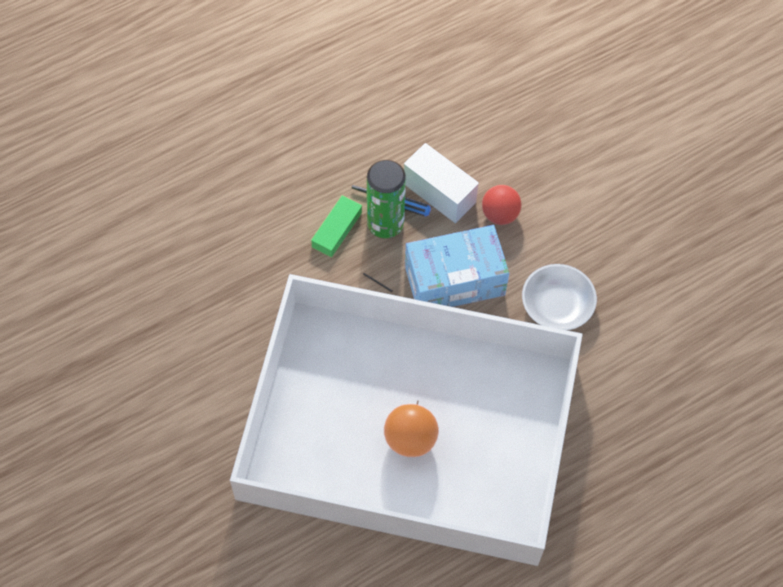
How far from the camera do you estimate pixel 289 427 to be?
1856mm

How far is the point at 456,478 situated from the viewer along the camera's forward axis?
1827mm

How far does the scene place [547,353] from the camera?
190.7 centimetres

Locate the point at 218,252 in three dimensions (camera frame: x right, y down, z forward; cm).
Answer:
(-24.5, -5.9, 197.9)

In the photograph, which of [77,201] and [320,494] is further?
[77,201]

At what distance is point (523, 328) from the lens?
1.855 meters

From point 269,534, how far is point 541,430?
1.262 ft

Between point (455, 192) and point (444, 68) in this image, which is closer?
point (455, 192)

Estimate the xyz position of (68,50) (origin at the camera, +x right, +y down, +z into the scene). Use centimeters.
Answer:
(-49.5, -37.3, 213.5)

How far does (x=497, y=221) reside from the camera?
1.973 metres

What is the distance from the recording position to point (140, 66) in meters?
2.123

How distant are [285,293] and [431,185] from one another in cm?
27.3

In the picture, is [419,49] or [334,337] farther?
[419,49]

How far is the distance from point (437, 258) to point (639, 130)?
0.407 metres

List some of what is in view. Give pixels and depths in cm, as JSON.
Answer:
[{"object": "block", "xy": [336, 226], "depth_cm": 197.6}]

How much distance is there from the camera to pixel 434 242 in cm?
191.3

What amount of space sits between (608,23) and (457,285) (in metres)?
0.558

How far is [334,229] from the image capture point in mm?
1973
